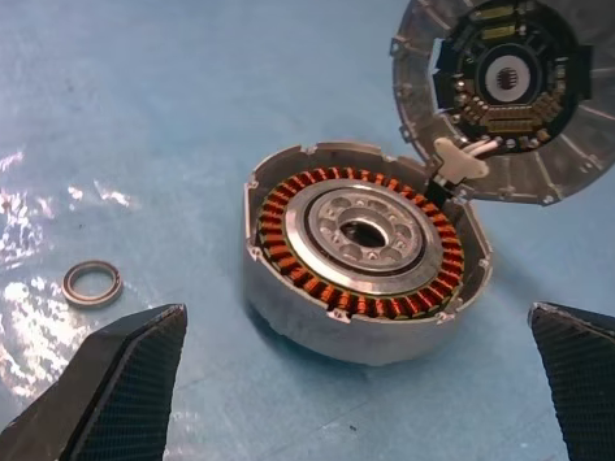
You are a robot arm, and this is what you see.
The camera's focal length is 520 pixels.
Q: Tell me the distance from the viewpoint to the spot at pixel <358, 351>.
[A] 55.6 centimeters
[B] 31.3 centimeters
[C] 17.7 centimeters
[D] 10.0 centimeters
A: C
Q: which is deeper the spot at pixel <286, 429> or the spot at pixel <583, 321>
[A] the spot at pixel <286, 429>
[B] the spot at pixel <583, 321>
A: A
Q: distance from camera to the spot at pixel <379, 262>?
[A] 18.9 centimeters
[B] 40.6 centimeters
A: A
Q: Give the depth of the spot at pixel <458, 403> relative to the camera.
[A] 38.1 centimeters
[B] 19.2 centimeters
[C] 27.1 centimeters
A: B
Q: So how far away from us is the spot at pixel <408, 246> in this picture?
[A] 19.5 centimeters
[B] 46.1 centimeters
[C] 30.0 centimeters
A: A
